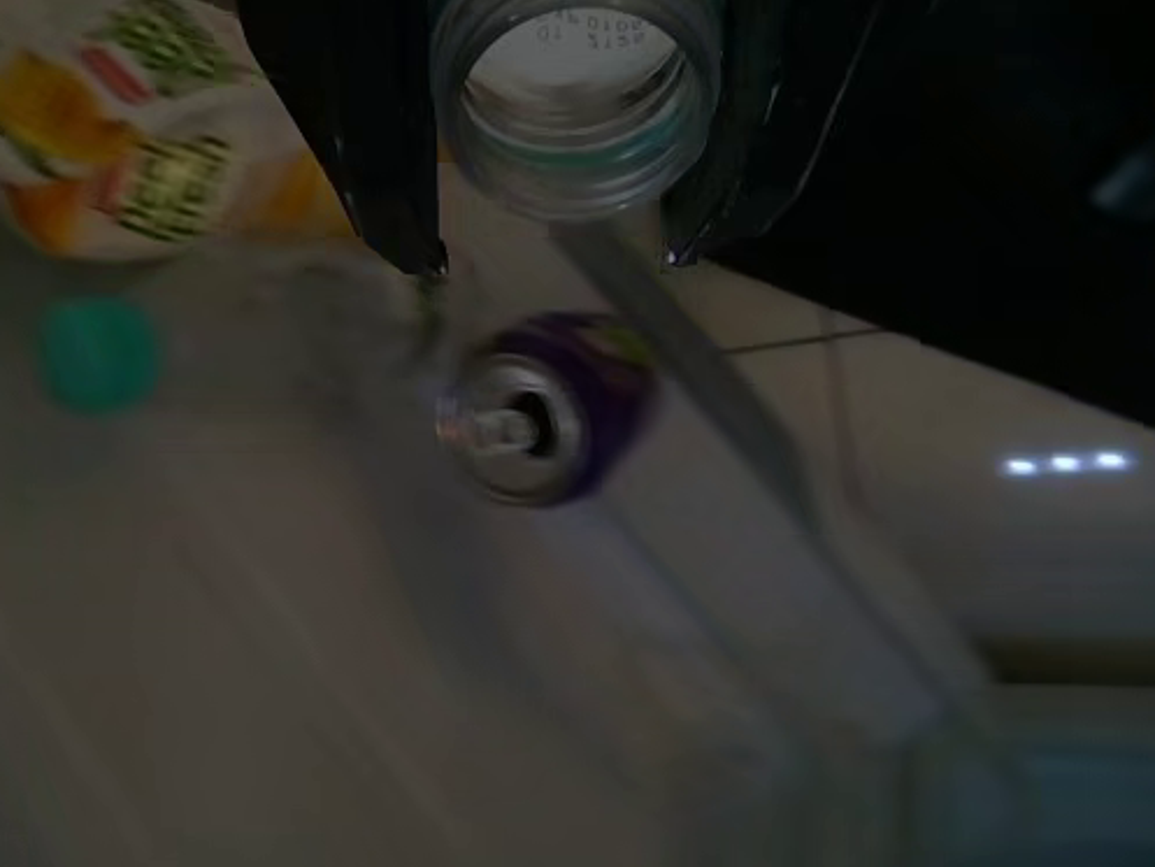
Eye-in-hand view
**Check whether the width of the purple drink can is under 60 mm. Answer yes or no.**
no

**Tell me the distance between the camera and the purple drink can.**
about 316 mm

